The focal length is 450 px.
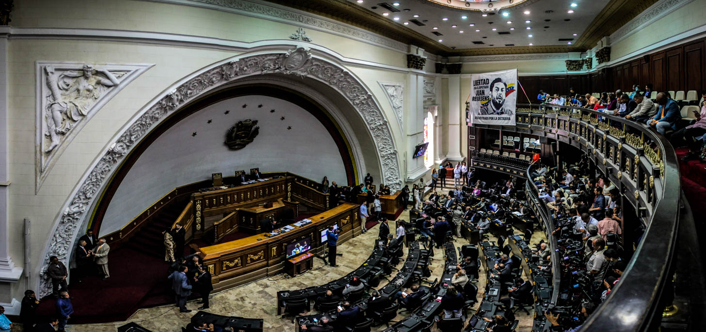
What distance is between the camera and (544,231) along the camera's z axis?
14.3 m

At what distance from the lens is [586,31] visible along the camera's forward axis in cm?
1756

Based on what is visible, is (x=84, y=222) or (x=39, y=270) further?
(x=84, y=222)

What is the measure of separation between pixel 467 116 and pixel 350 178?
813 centimetres

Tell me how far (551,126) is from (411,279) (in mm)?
9049

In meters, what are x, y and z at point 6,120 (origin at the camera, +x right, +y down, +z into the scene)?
(-7.01, -0.92, 9.08)

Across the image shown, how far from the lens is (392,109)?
1859cm

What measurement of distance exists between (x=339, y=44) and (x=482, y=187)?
32.4 ft

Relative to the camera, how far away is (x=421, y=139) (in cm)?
2142

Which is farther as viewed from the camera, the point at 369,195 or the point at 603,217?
the point at 369,195

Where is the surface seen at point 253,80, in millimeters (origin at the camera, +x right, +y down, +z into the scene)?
(-3292, -2851, 14875)

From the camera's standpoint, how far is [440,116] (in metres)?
25.3

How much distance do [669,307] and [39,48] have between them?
35.9 ft

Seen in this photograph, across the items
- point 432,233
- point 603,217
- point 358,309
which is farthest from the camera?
point 432,233

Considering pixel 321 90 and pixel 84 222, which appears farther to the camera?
pixel 321 90

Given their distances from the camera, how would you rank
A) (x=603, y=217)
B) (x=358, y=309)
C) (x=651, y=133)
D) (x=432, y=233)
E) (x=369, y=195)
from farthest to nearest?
(x=369, y=195) > (x=432, y=233) > (x=603, y=217) > (x=358, y=309) > (x=651, y=133)

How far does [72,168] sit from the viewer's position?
9.57 m

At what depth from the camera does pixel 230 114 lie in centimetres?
1623

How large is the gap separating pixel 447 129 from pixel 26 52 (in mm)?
20597

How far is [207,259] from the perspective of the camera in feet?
36.3

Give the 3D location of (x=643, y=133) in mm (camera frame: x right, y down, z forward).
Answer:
(4353, -490, 6719)

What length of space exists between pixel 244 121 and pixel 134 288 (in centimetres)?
798

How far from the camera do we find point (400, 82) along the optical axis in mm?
19234
